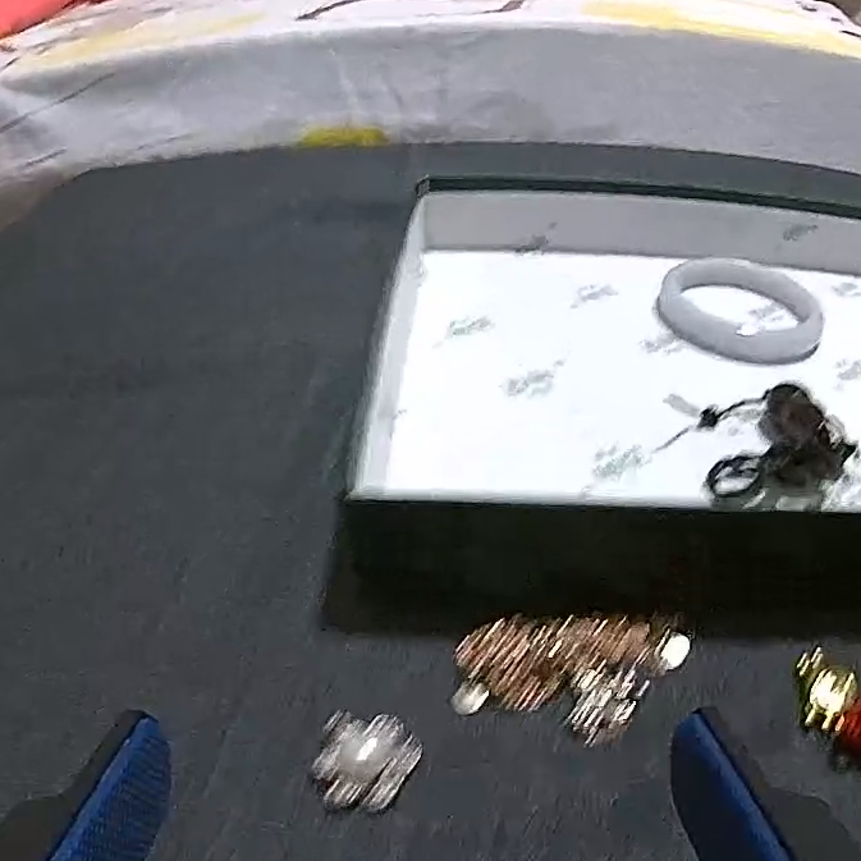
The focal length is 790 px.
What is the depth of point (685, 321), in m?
0.279
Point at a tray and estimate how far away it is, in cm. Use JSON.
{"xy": [678, 532], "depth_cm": 17.1}
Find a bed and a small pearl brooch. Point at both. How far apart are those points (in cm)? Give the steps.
Bed: pixel (422, 39), depth ≈ 52.2 cm
Small pearl brooch: pixel (366, 759), depth ≈ 16.0 cm
Gap across the image ≈ 41.5 cm
Depth gap = 52.2 - 16.0 = 36.2 cm
Total distance = sqrt(gap across the image^2 + depth gap^2) = sqrt(41.5^2 + 36.2^2) = 55.1 cm
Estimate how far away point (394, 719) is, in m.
0.172
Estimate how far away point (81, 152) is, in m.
0.584
